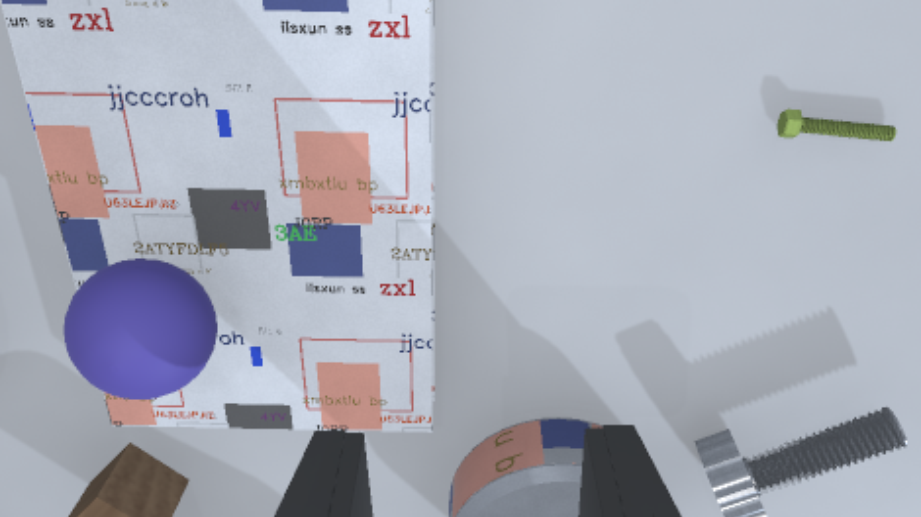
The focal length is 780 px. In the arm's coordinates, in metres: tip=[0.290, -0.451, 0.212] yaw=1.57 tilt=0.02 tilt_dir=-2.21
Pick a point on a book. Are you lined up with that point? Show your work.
Book: pixel (242, 134)
Going straight down, the gripper lands at: (478, 84)
Offset right in the image: about -0.070 m
Offset up in the image: about -0.009 m
Image right, in the arm's axes = (cos(yaw), sin(yaw)) = (cos(1.57), sin(1.57)) = (0.001, 1.000)
Image up, in the arm's axes = (-sin(yaw), cos(yaw)) = (-1.000, 0.001)
Move = offset right * image right + offset up * image up = -0.070 * (0.001, 1.000) + (-0.009) * (-1.000, 0.001) = (0.009, -0.070) m
Target = tip + move = (0.290, -0.451) + (0.009, -0.070) = (0.299, -0.521) m
Distance to move = sqrt(0.009^2 + (-0.070)^2) = 0.071 m
Lined up (within 0.02 m)? 0.071 >= 0.02, so no
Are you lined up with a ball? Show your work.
Ball: pixel (140, 329)
Going straight down, the gripper lands at: (478, 84)
Offset right in the image: about -0.095 m
Offset up in the image: about -0.053 m
Image right, in the arm's axes = (cos(yaw), sin(yaw)) = (cos(1.57), sin(1.57)) = (0.001, 1.000)
Image up, in the arm's axes = (-sin(yaw), cos(yaw)) = (-1.000, 0.001)
Move = offset right * image right + offset up * image up = -0.095 * (0.001, 1.000) + (-0.053) * (-1.000, 0.001) = (0.053, -0.095) m
Target = tip + move = (0.290, -0.451) + (0.053, -0.095) = (0.343, -0.546) m
Distance to move = sqrt(0.053^2 + (-0.095)^2) = 0.109 m
Lined up (within 0.02 m)? 0.109 >= 0.02, so no
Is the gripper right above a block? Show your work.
Block: pixel (124, 510)
Going straight down, the gripper lands at: (478, 84)
Offset right in the image: about -0.134 m
Offset up in the image: about -0.149 m
Image right, in the arm's axes = (cos(yaw), sin(yaw)) = (cos(1.57), sin(1.57)) = (0.001, 1.000)
Image up, in the arm's axes = (-sin(yaw), cos(yaw)) = (-1.000, 0.001)
Move = offset right * image right + offset up * image up = -0.134 * (0.001, 1.000) + (-0.149) * (-1.000, 0.001) = (0.149, -0.134) m
Target = tip + move = (0.290, -0.451) + (0.149, -0.134) = (0.439, -0.585) m
Distance to move = sqrt(0.149^2 + (-0.134)^2) = 0.200 m
Lined up (within 0.02 m)? 0.200 >= 0.02, so no
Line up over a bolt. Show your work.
Bolt: pixel (835, 128)
Going straight down, the gripper lands at: (478, 84)
Offset right in the image: about 0.111 m
Offset up in the image: about -0.013 m
Image right, in the arm's axes = (cos(yaw), sin(yaw)) = (cos(1.57), sin(1.57)) = (0.001, 1.000)
Image up, in the arm's axes = (-sin(yaw), cos(yaw)) = (-1.000, 0.001)
Move = offset right * image right + offset up * image up = 0.111 * (0.001, 1.000) + (-0.013) * (-1.000, 0.001) = (0.013, 0.111) m
Target = tip + move = (0.290, -0.451) + (0.013, 0.111) = (0.303, -0.340) m
Distance to move = sqrt(0.013^2 + 0.111^2) = 0.112 m
Lined up already (within 0.02 m)? 0.112 >= 0.02, so no
